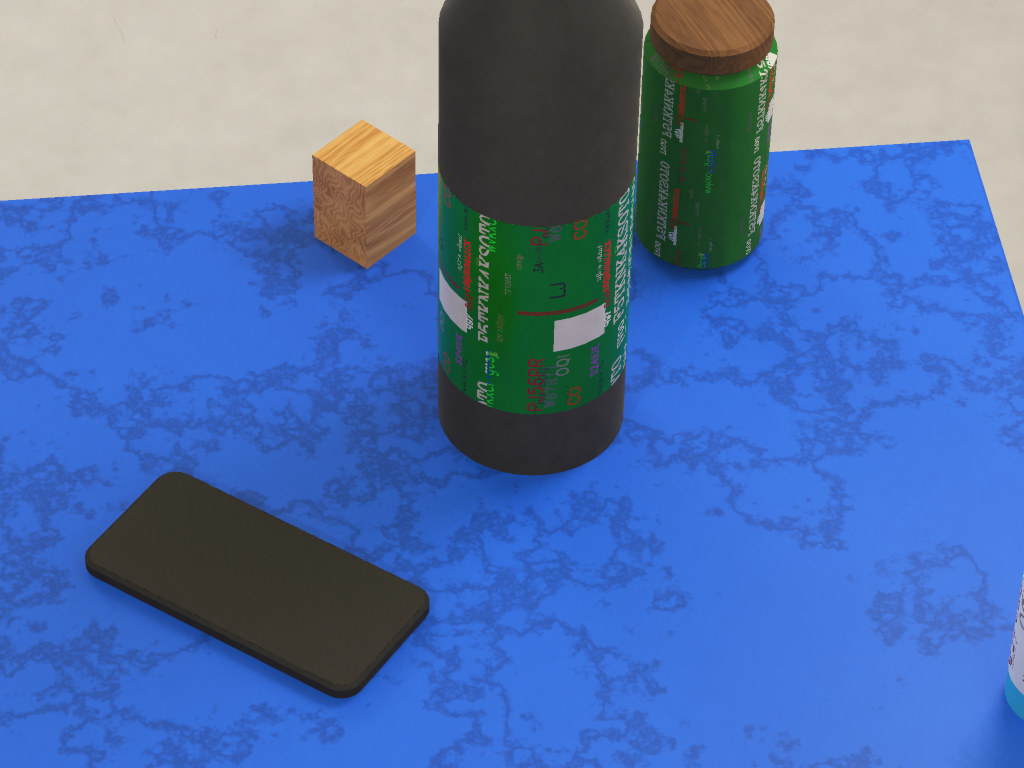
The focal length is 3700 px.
**Question:** Determine whether the phone seen at (258, 584) or the spot at pixel (648, 2) is closer to the camera. Use a full sentence.
**Answer:** In this photo, of the phone seen at (258, 584) and the spot at pixel (648, 2), the one closer to the camera is the phone seen at (258, 584).

**Question:** i need the depth for the jar seen at (705, 130)
(Unit: m) Use a full sentence.
**Answer:** The z-distance from the camera to the jar seen at (705, 130) is 1.75 m.

**Question:** Could you work out the distance between the jar seen at (705, 130) and the phone seen at (258, 584), in m? Use a full sentence.
**Answer:** The direct distance between the jar seen at (705, 130) and the phone seen at (258, 584) works out to 0.31 m.

**Question:** For my depth test, please say which of the spot at pixel (977, 337) and the spot at pixel (430, 109) is the farther object. Use a full sentence.
**Answer:** Checking the spot at pixel (977, 337) against the spot at pixel (430, 109), the farther from the camera turns out to be the spot at pixel (430, 109).

**Question:** Find the distance between the block seen at (364, 193) and the camera. (Unit: m) Use a full sentence.
**Answer:** In camera coordinates, the block seen at (364, 193) has a depth of 1.79 m.

**Question:** The spot at pixel (960, 642) closer than the spot at pixel (390, 29)? (yes/no)
**Answer:** yes

**Question:** Where along the depth axis is the spot at pixel (747, 77), counting from the camera, in m? Use a full sentence.
**Answer:** The range from the camera to the spot at pixel (747, 77) is 1.74 m.

